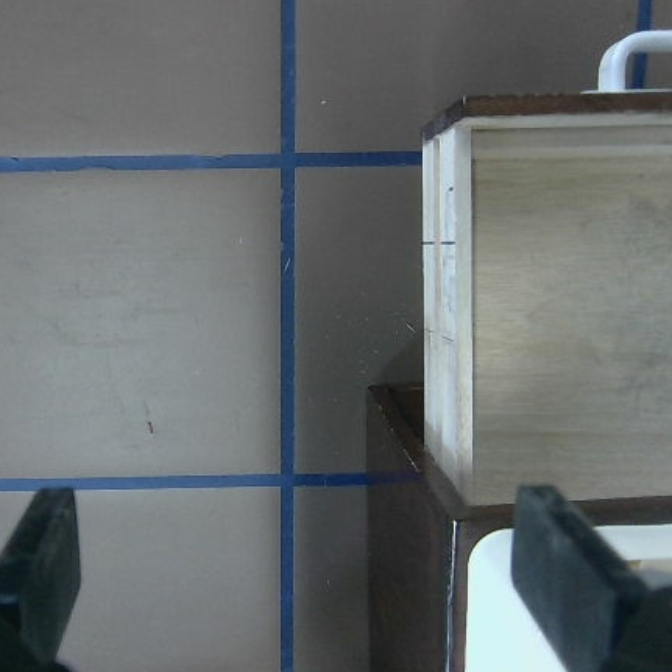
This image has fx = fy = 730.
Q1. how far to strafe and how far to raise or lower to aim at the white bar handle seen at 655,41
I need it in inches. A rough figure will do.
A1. right 7 in / up 5 in

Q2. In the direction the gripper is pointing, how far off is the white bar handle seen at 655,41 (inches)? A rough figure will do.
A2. 9 in

